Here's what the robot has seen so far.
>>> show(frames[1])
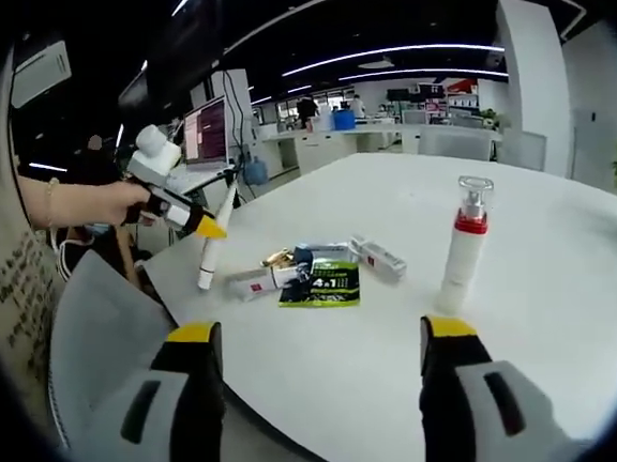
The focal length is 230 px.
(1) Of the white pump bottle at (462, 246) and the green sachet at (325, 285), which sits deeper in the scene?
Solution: green sachet
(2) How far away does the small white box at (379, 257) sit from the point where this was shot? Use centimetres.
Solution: 32.4
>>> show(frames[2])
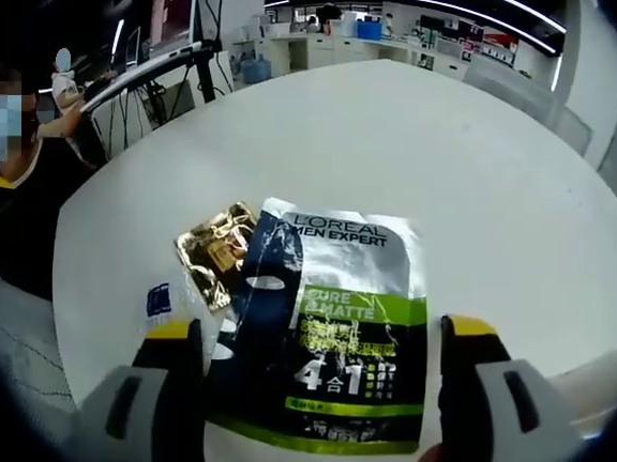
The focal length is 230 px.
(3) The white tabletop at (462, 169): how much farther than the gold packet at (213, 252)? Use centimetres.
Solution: 5.5
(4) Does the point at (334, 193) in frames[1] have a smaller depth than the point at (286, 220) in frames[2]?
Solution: no
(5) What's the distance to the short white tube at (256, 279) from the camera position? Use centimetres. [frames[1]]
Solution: 32.6
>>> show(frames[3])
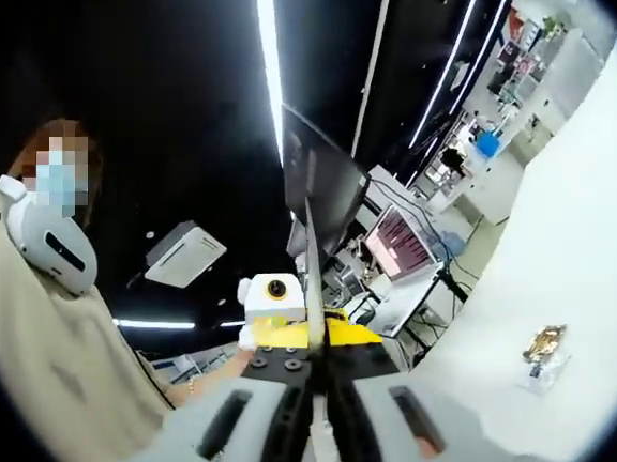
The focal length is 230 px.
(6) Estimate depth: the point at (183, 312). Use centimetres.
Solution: 384.2
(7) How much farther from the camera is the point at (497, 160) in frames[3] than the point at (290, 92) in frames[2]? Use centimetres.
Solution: 139.2
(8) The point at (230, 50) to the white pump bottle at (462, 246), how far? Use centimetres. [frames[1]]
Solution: 469.1
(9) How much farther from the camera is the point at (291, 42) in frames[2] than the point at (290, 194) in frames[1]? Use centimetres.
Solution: 185.0
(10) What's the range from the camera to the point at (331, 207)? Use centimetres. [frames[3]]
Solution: 73.5
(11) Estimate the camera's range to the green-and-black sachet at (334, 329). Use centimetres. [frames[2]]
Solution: 11.3
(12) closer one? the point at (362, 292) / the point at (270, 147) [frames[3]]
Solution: point at (362, 292)
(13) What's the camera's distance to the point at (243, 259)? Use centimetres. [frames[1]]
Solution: 43.8
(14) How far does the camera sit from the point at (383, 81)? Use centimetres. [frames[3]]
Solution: 271.8
